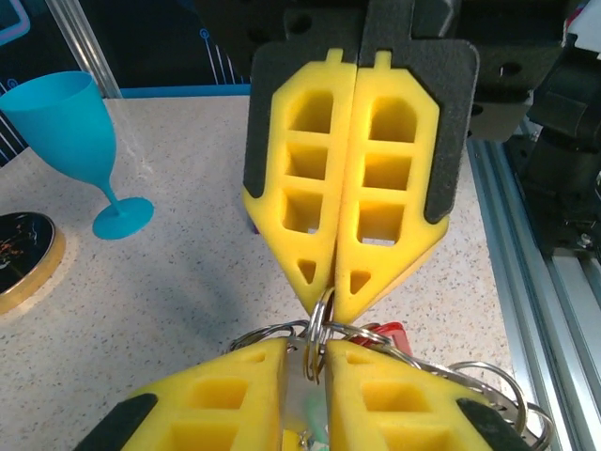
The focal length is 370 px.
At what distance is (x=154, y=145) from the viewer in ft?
1.878

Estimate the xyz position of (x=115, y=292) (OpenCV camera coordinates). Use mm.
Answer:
(-188, 69, 368)

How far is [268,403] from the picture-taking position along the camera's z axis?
0.064m

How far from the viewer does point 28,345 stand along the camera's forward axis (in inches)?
13.14

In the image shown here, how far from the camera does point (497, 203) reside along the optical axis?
1.312 feet

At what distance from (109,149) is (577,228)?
472mm

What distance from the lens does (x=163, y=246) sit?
0.407 m

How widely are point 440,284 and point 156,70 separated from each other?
696 millimetres

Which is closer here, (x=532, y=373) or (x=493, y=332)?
(x=532, y=373)

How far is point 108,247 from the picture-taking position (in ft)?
1.369

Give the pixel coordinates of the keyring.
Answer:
(321, 317)

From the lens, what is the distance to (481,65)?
107mm

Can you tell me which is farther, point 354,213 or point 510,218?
point 510,218

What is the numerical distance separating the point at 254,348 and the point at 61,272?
403 millimetres

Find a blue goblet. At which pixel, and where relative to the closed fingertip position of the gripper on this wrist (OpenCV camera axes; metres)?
[66,132], offset (-0.213, -0.118, 0.234)

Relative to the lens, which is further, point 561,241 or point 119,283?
point 119,283

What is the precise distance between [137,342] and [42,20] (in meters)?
0.651

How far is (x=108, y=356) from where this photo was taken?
1.039 feet

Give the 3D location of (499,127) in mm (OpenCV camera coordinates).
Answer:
(69, -34, 125)
